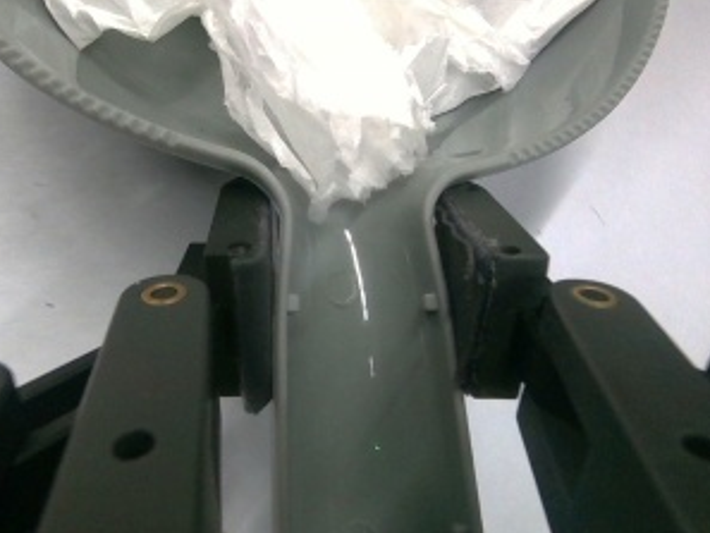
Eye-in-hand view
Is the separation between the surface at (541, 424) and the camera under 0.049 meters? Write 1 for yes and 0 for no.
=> 0
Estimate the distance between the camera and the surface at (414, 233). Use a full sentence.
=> In camera coordinates, the surface at (414, 233) has a depth of 0.100 meters.
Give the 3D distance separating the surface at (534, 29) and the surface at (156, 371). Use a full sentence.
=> The real-world distance between the surface at (534, 29) and the surface at (156, 371) is approximately 0.121 meters.
